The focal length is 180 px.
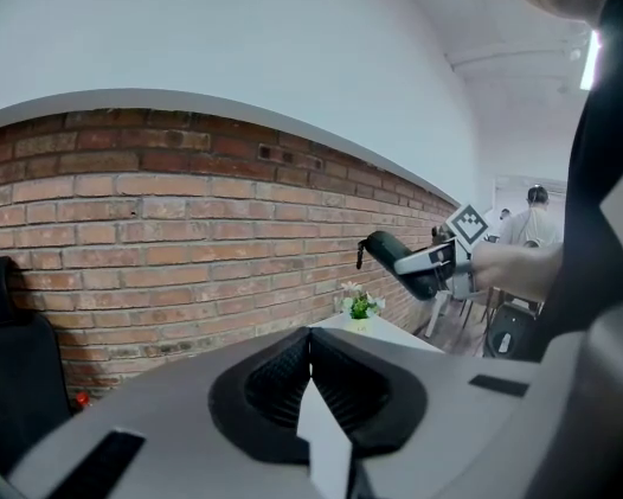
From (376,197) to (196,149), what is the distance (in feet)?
2.430

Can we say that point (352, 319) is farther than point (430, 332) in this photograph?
No

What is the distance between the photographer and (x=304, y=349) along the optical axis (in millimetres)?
100

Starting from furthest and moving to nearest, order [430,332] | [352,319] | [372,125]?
[430,332], [352,319], [372,125]

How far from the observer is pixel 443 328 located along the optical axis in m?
1.857

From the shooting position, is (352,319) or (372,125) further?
(352,319)

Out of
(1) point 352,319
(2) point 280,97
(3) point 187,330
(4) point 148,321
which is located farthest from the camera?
(1) point 352,319

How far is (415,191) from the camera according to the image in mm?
1029

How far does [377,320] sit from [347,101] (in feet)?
2.826

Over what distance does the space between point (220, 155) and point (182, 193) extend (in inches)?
5.53

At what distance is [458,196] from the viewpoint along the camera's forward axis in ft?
4.303

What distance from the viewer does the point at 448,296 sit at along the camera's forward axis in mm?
2153

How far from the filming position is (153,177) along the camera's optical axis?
323 mm

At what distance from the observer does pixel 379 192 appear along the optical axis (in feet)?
2.663

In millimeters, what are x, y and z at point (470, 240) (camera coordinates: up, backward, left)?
(13, -240, -261)

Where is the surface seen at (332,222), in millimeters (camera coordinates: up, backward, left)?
(105, -678, -80)

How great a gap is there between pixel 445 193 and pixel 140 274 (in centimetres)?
162.8

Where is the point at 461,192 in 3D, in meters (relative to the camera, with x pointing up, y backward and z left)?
(0.514, -1.351, -1.400)

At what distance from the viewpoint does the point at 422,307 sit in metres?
1.636

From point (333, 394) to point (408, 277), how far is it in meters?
0.264

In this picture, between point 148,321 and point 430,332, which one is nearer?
point 148,321

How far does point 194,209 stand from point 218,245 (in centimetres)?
11.8

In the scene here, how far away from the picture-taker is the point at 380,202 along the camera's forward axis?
2.730 feet
